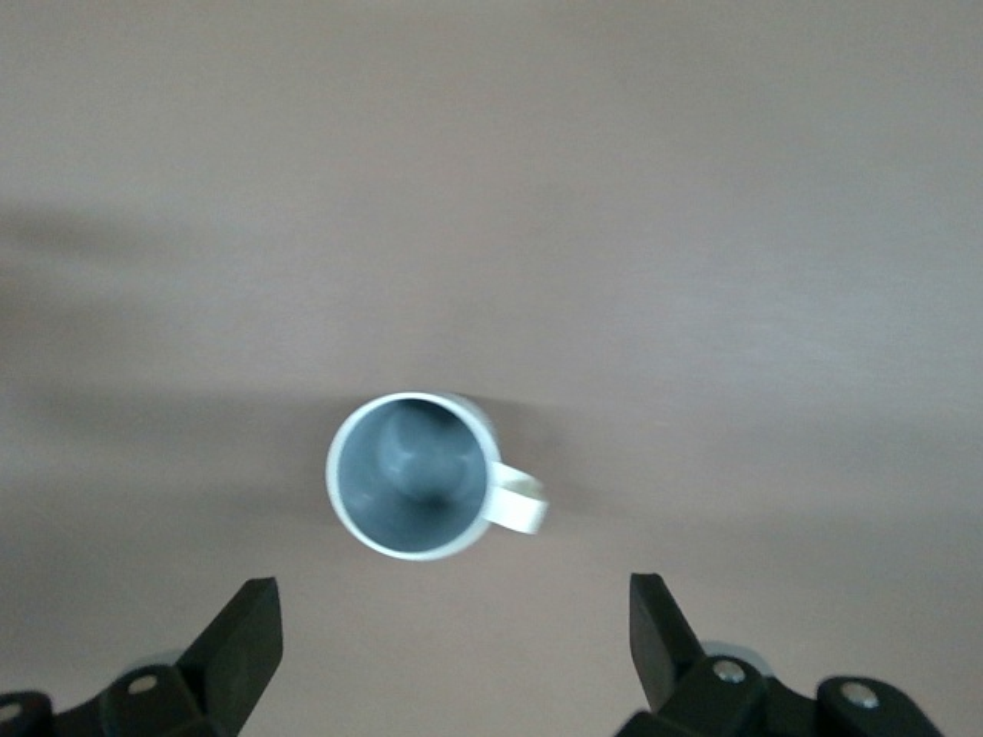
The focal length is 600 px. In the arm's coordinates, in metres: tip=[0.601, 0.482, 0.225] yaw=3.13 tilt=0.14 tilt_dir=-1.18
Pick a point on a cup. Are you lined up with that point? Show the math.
Cup: at (418, 476)
Spot straight below the gripper: (488, 485)
Gap right in the picture ≈ -0.048 m
Gap up in the picture ≈ -0.005 m
Picture right, in the arm's axes = (cos(yaw), sin(yaw)) = (cos(3.13), sin(3.13)) = (-1.000, 0.012)
Picture up, in the arm's axes = (-sin(yaw), cos(yaw)) = (-0.012, -1.000)
Move = gap right · picture right + gap up · picture up = -0.048 · (-1.000, 0.012) + (-0.005) · (-0.012, -1.000) = (0.048, 0.004) m
Goal = tip + move = (0.601, 0.482) + (0.048, 0.004) = (0.649, 0.486) m
Distance to move = √(0.048² + 0.004²) = 0.048 m
Lined up (within 0.02 m)? 0.048 ≥ 0.02, so no
